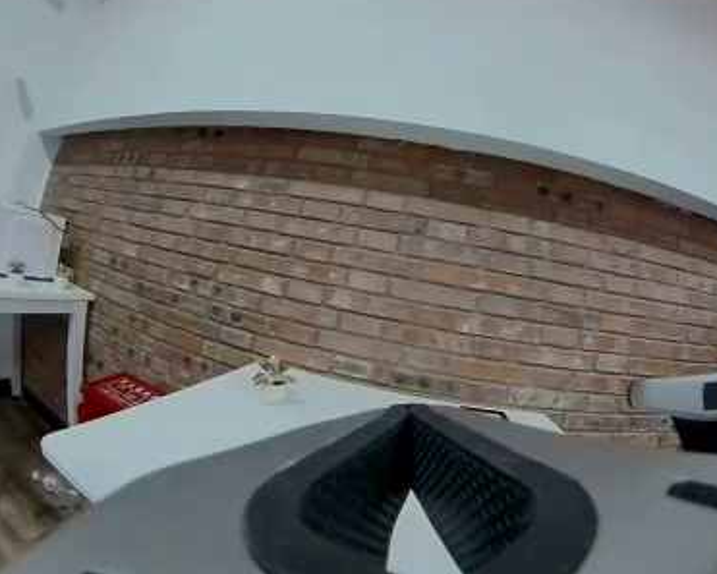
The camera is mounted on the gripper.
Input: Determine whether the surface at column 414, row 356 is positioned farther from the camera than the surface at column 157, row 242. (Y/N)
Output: N
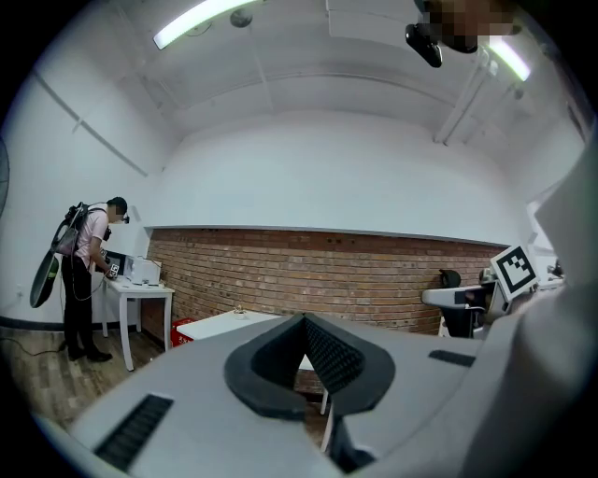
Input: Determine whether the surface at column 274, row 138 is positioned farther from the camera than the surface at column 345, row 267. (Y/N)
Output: Y
